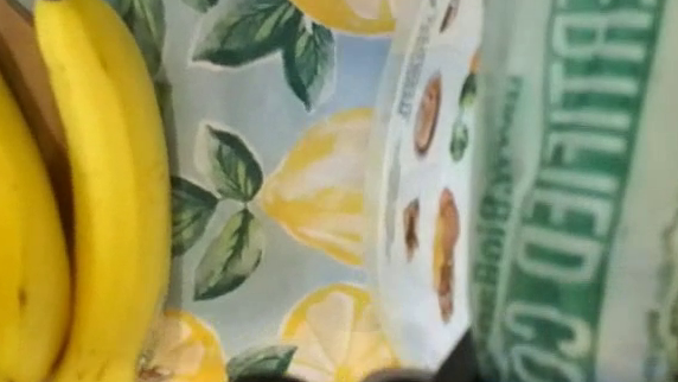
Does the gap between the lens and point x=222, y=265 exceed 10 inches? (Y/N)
Y
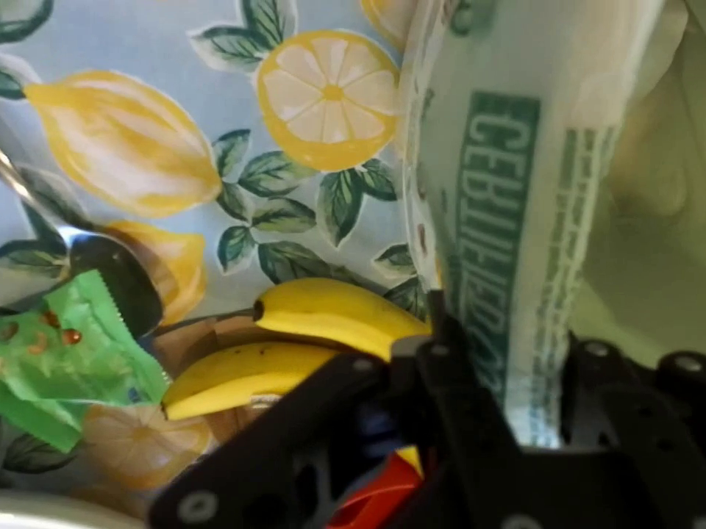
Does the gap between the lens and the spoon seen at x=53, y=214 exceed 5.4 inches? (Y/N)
Y
